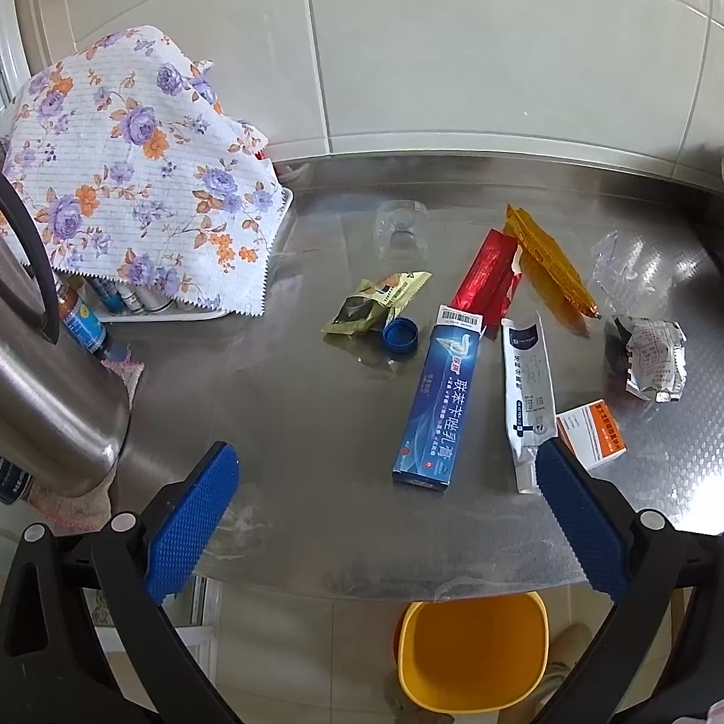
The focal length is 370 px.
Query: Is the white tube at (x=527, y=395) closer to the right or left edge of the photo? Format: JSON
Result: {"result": "right"}
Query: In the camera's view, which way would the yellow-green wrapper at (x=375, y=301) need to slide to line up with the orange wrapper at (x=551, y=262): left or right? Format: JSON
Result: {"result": "right"}
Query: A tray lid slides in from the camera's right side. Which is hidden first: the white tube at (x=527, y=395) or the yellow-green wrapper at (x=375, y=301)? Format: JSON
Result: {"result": "the white tube"}
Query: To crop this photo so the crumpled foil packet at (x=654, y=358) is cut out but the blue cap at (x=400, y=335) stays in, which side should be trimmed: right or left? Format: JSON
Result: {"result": "right"}
